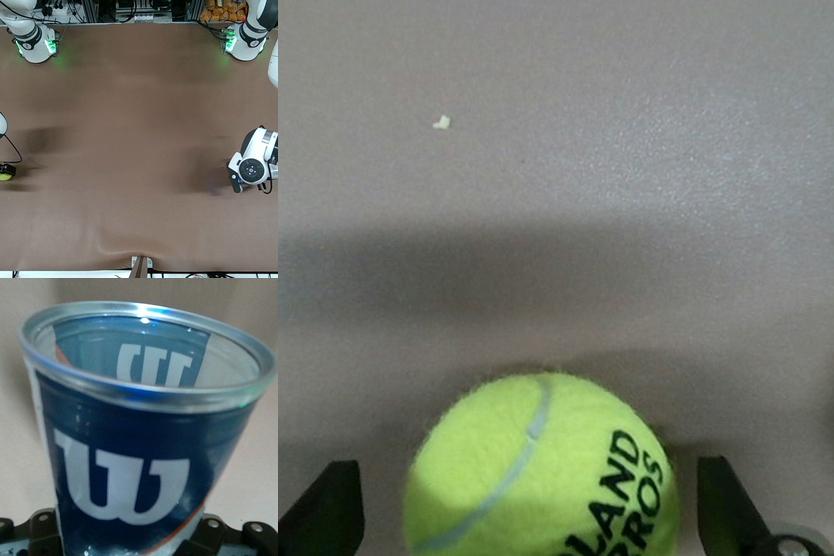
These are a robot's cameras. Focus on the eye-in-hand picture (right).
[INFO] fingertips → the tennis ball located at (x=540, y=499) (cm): 4.9
